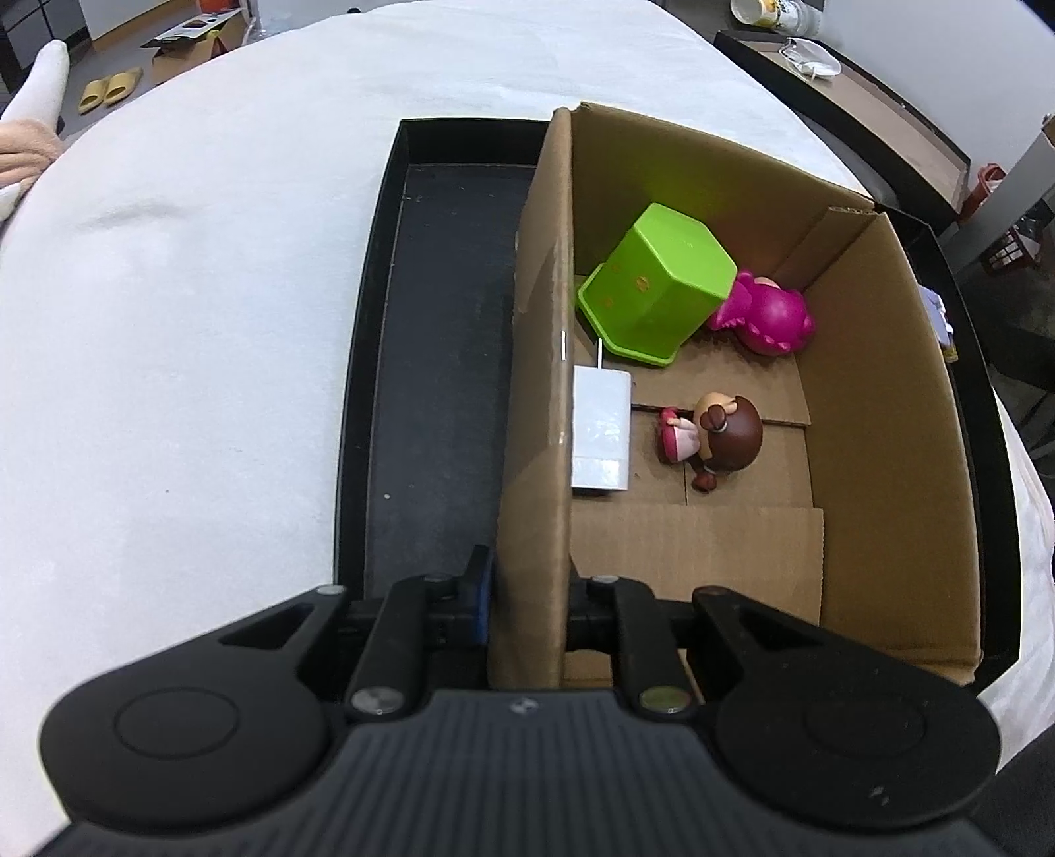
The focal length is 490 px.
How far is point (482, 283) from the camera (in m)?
0.242
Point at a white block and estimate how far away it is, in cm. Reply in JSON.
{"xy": [602, 429], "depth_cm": 19.1}
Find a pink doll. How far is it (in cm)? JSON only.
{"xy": [769, 314], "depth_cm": 21.3}
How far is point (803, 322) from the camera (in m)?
0.215
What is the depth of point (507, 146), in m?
0.261
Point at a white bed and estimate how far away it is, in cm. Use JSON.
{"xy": [185, 277], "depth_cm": 23.1}
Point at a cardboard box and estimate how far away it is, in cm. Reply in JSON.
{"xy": [877, 422], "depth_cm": 17.4}
